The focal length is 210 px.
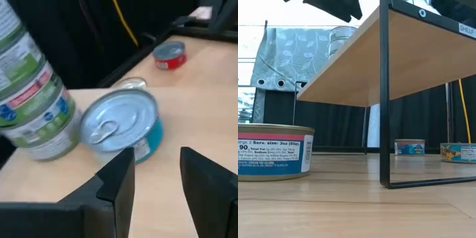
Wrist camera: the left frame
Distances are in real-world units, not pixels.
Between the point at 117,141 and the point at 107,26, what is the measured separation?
5.870 ft

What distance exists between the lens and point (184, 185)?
0.094 meters

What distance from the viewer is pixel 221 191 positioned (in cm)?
6.1

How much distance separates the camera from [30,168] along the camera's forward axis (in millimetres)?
260

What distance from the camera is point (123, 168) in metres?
0.081

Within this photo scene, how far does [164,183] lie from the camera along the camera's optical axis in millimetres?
185

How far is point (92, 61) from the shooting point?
171.6 cm

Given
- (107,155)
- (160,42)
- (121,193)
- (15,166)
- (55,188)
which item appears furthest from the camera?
(160,42)

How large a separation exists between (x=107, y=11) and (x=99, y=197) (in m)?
1.880

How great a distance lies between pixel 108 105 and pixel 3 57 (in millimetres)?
104

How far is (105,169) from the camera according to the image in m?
0.080

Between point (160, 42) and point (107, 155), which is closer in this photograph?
point (107, 155)

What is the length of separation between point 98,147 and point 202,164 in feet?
0.419

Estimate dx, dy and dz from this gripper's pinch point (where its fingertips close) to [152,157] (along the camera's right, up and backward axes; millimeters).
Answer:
(15, -17, -99)

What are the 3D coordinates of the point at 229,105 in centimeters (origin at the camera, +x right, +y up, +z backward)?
(11.5, 1.4, -21.5)

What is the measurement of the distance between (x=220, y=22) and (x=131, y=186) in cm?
19.0

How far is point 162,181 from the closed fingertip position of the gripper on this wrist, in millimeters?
88

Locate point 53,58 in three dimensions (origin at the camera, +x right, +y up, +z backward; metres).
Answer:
(-0.401, 0.371, -1.346)

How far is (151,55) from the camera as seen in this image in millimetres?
623

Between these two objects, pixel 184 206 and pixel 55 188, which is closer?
pixel 184 206

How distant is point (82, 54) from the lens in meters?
1.607

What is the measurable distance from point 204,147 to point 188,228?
2.87 inches

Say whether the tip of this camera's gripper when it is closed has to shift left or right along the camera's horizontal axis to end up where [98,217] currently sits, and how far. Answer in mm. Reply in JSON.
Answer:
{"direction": "left", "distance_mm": 23}

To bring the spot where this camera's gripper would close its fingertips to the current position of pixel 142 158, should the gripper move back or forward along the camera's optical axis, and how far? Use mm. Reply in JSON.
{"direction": "forward", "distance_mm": 94}

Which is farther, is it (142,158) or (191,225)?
(142,158)

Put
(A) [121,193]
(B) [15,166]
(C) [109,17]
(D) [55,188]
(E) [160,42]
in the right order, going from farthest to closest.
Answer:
(C) [109,17], (E) [160,42], (B) [15,166], (D) [55,188], (A) [121,193]

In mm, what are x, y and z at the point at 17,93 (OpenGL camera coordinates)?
(-87, 22, -190)
